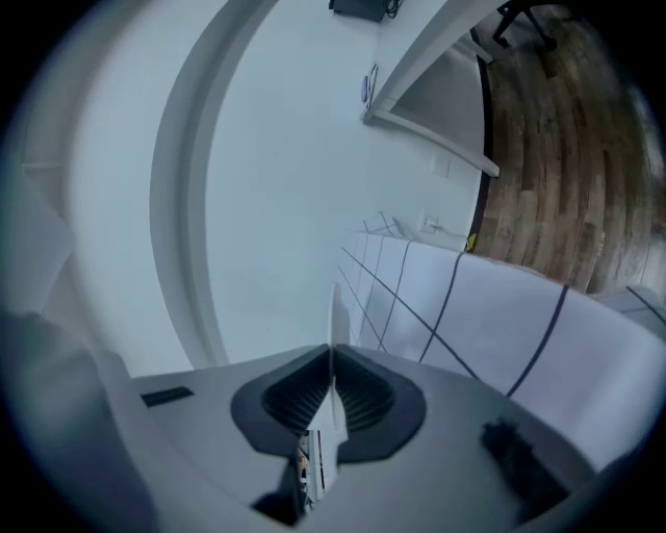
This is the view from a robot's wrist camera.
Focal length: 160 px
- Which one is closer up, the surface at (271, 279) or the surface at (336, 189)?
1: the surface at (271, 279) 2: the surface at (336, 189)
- 2
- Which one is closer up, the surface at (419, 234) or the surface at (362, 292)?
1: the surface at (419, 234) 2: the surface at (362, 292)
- 2
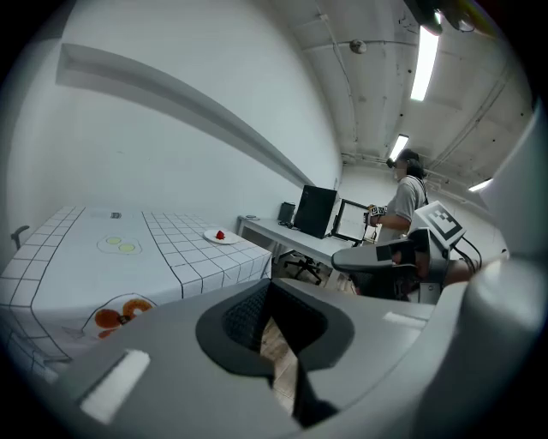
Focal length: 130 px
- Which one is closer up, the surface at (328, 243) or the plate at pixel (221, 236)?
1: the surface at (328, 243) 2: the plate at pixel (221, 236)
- 2
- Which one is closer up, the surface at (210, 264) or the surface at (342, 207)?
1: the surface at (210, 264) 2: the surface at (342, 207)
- 1
